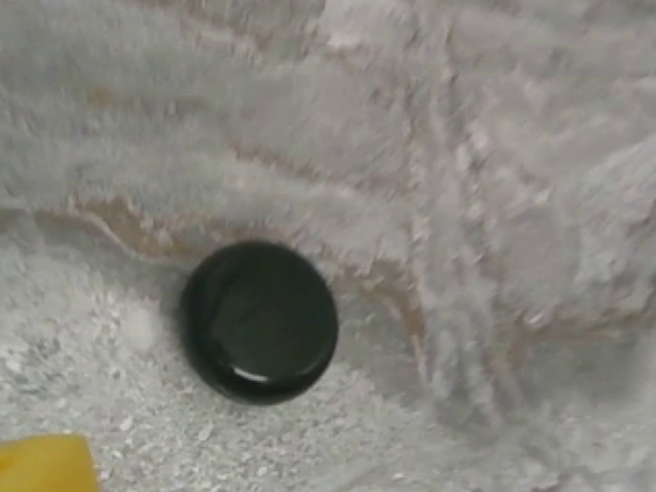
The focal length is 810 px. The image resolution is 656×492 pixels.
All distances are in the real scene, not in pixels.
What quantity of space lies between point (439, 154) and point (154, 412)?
156 mm

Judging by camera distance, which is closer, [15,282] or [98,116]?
[15,282]

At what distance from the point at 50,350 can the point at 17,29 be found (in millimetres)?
99

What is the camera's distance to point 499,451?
29.3 centimetres

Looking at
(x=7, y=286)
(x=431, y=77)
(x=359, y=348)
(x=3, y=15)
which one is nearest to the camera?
(x=7, y=286)

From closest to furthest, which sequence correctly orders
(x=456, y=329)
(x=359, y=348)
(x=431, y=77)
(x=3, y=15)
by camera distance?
(x=3, y=15) < (x=359, y=348) < (x=456, y=329) < (x=431, y=77)

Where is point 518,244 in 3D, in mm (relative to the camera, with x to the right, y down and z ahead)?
(80, 0, 335)

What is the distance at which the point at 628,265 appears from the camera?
36.8 centimetres

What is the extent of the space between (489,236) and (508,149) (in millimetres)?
47

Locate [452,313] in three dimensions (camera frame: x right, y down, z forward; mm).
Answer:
(47, 25, 303)

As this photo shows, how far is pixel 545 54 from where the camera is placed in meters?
0.391

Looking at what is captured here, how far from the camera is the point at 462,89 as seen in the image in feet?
1.145

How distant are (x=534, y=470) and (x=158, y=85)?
7.51 inches

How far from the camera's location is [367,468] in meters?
0.264

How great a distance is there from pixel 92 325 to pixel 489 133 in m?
0.191

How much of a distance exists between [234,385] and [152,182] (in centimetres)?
6.9

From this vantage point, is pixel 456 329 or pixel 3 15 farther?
pixel 456 329

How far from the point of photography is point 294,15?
313 millimetres

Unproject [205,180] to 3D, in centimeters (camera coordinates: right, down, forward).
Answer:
(-3.9, -2.2, 26.8)

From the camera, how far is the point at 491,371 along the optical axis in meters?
0.304

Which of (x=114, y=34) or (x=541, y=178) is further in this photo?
(x=541, y=178)

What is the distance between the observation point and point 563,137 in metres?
0.375

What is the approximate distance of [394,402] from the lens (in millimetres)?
278
